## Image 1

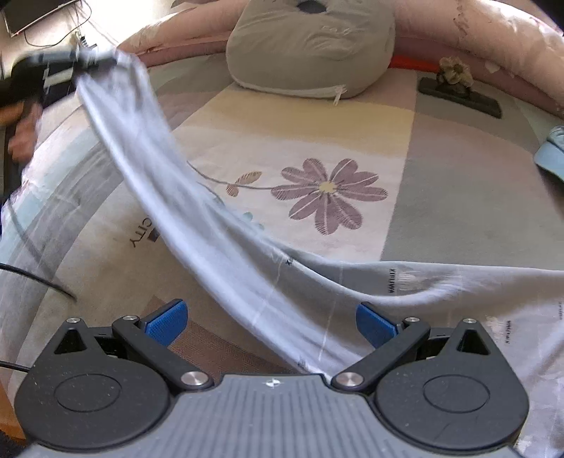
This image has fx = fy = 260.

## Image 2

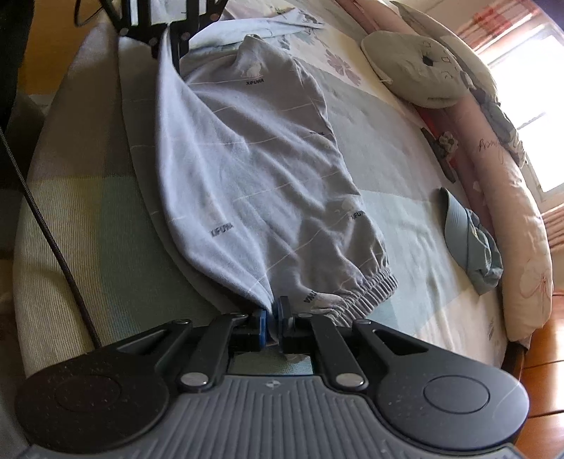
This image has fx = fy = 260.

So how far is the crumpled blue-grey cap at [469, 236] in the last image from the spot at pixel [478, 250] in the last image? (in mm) 35mm
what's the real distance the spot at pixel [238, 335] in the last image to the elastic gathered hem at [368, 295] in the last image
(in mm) 123mm
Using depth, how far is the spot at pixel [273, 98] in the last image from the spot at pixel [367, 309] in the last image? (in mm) 220mm
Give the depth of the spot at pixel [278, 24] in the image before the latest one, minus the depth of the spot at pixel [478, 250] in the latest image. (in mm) -53mm
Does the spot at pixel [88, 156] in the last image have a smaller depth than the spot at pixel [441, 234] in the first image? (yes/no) Yes
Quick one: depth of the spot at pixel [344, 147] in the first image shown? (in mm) 286mm
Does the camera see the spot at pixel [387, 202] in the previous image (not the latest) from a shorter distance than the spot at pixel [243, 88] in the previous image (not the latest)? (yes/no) Yes
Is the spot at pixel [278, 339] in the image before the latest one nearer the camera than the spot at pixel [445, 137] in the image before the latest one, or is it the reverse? The spot at pixel [278, 339] in the image before the latest one
